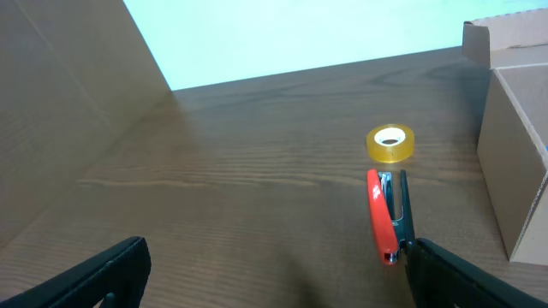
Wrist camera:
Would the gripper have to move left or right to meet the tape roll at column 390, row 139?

Right, I think.

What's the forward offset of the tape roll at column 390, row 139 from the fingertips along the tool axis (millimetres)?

246 mm forward.

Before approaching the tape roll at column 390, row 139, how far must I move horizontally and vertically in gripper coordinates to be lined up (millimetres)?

It's 142 mm right and 63 mm down in the gripper's frame.

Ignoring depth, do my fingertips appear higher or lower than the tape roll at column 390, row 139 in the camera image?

The fingertips are lower in the camera image.

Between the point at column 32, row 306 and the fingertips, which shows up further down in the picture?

In the picture, the point at column 32, row 306 appears further down.

